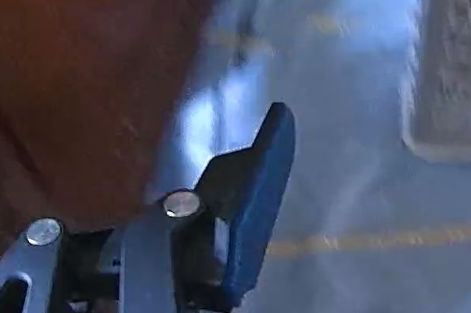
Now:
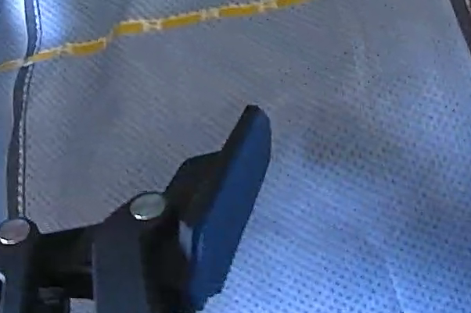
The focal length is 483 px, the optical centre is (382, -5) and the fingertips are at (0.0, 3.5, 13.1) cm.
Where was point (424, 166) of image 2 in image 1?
out of view
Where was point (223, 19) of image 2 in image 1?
[384, 246]
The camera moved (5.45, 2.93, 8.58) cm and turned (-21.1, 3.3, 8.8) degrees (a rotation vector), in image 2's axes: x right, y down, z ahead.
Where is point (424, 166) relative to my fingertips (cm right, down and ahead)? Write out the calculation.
Match in image 1: out of view, so can't triangulate
Estimated depth ≈ 13.4 cm
Right of the camera ≈ 1.2 cm
Down from the camera ≈ 5.0 cm
Offset = (right, down, depth) − fingertips = (1.2, 5.0, 13.4) − (0.0, 3.5, 13.1) = (1.2, 1.5, 0.3) cm
Between the fingers? maybe
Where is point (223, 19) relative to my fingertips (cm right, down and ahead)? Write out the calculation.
Match in image 1: (384, 246)
Lens distortion: too large to triangulate
Estimated depth ≈ 15.8 cm
Right of the camera ≈ -5.4 cm
Down from the camera ≈ 0.8 cm
Offset = (right, down, depth) − fingertips = (-5.4, 0.8, 15.8) − (0.0, 3.5, 13.1) = (-5.4, -2.7, 2.7) cm
Between the fingers? no
